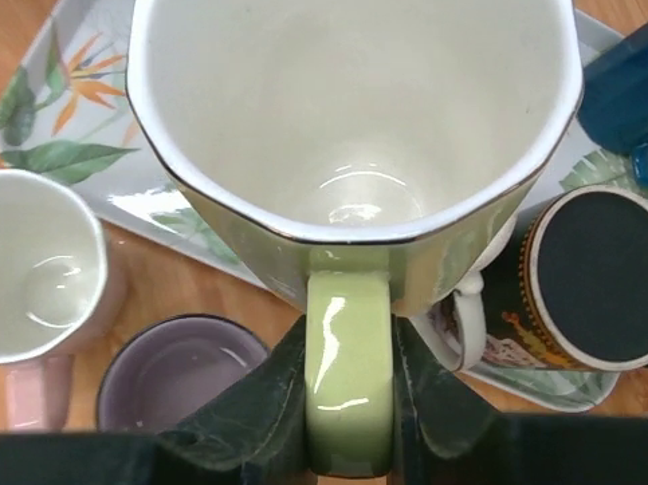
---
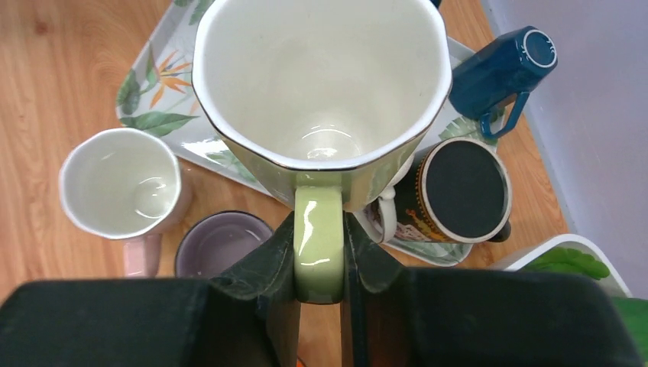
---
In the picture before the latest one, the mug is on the left.
